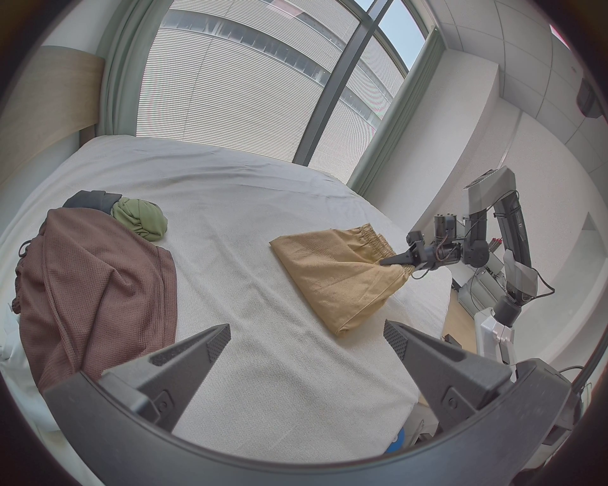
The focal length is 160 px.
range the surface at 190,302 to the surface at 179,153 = 0.75 m
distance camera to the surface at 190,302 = 0.21 m
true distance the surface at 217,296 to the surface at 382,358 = 0.32 m
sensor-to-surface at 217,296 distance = 0.23 m
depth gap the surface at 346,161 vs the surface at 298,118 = 0.49 m
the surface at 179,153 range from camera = 0.58 m
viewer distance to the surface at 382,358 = 0.25 m
